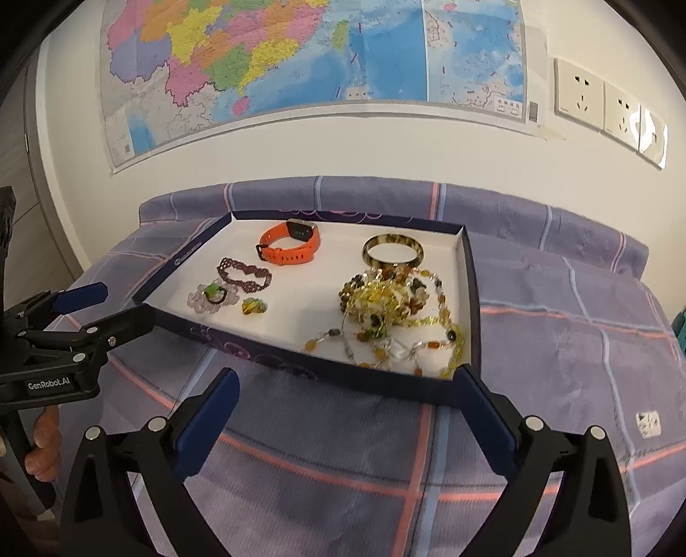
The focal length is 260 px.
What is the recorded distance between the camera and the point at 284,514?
101mm

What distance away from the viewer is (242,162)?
37.6cm

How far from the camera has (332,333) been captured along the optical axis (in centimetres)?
18.9

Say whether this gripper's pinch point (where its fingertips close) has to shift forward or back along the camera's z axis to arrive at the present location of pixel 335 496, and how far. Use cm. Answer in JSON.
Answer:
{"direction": "back", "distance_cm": 2.0}

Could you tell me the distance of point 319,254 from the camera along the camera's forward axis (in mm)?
272

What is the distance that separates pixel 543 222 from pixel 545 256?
7.7 cm

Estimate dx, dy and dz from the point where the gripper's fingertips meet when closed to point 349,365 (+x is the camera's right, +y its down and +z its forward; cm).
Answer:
(0.2, 0.0, 0.8)

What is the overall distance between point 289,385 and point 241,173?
0.378m

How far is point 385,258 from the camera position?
10.13 inches

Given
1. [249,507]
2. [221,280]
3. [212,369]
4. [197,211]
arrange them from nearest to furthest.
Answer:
1. [249,507]
2. [212,369]
3. [221,280]
4. [197,211]

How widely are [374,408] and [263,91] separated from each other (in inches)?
16.53

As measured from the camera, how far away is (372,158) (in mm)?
326

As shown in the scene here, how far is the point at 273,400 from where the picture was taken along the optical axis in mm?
156

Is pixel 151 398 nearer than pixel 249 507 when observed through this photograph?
No

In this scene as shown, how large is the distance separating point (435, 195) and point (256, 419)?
319mm

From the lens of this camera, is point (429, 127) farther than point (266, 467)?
Yes

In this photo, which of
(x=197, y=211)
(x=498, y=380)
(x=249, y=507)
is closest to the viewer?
(x=249, y=507)

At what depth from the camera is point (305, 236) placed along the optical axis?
28.7 cm

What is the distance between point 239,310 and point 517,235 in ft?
1.161

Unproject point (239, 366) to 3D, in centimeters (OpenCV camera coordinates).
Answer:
(-7.7, 5.1, 17.6)

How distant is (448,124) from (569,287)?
244 mm

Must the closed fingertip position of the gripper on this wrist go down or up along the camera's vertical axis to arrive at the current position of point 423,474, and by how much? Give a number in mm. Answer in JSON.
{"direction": "down", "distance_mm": 60}

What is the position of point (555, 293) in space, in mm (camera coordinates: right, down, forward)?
(209, -3, 200)

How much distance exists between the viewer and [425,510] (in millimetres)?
98

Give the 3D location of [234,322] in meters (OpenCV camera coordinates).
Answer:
(-0.093, 0.022, 0.208)

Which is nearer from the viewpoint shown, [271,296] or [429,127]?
[271,296]

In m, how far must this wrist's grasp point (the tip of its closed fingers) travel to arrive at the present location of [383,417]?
0.044
